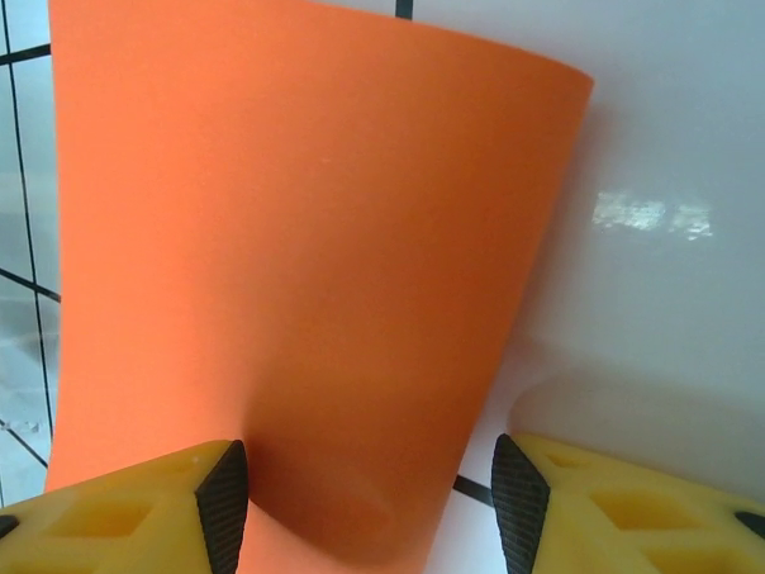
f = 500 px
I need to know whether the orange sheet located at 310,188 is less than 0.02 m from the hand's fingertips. no
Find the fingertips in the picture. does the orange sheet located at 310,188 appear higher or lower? higher
